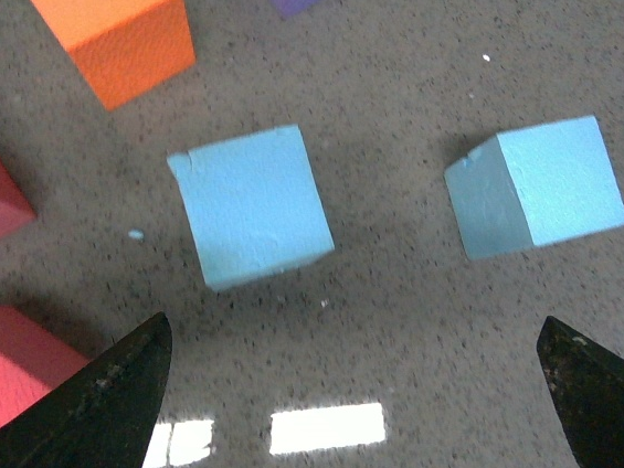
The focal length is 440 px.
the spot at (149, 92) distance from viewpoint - 25.1 cm.
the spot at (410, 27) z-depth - 29.4 cm.
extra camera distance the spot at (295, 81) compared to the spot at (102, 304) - 4.6 cm.
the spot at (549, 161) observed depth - 21.7 cm.
